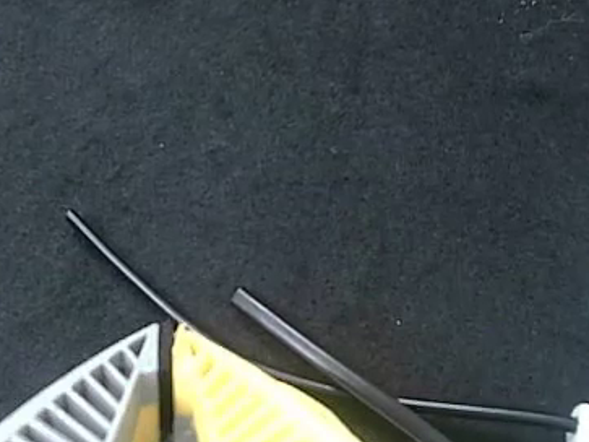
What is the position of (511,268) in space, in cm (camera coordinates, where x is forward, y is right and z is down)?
(18.7, 5.2, 1.2)

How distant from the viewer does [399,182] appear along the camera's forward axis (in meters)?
0.195

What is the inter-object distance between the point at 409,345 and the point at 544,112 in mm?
73

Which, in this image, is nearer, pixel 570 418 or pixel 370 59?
pixel 570 418

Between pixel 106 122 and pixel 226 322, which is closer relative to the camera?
pixel 226 322

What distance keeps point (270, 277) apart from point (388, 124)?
0.175ft

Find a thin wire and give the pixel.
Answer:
[116, 265]

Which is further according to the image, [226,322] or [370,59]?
[370,59]

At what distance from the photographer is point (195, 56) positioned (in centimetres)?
20.9

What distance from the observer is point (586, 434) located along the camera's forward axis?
0.523ft

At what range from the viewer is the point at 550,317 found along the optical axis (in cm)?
18.2

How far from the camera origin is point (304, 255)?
0.187 m

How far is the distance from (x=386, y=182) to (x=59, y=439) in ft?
0.394

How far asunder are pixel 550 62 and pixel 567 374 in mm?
85

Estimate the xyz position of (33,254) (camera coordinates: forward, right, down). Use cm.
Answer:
(18.5, -6.7, 0.9)

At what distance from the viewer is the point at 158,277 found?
7.22 inches

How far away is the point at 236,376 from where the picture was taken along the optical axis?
0.118 meters

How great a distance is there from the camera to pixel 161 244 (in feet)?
0.613
